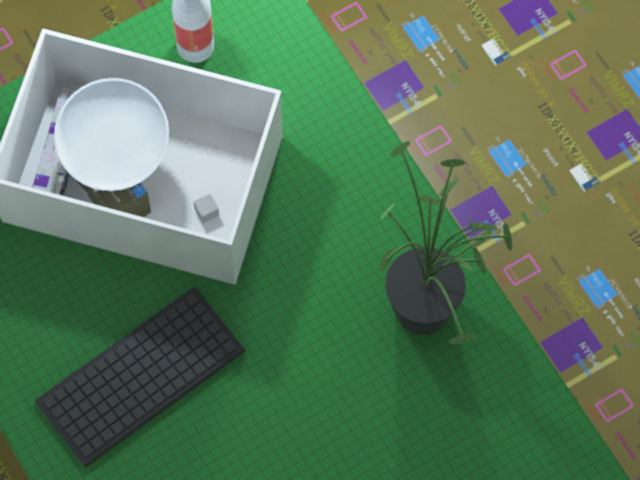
Prompt: What's the minimum gripper opening that fits around the keyboard near (139,376)? I need it in m.
Response: 0.13 m

Prompt: For a two-finger grasp, how wide is the bowl near (111,134)? I need it in m.
Response: 0.17 m

Prompt: wondering how long the keyboard near (139,376) is
I need it in m.
Response: 0.30 m

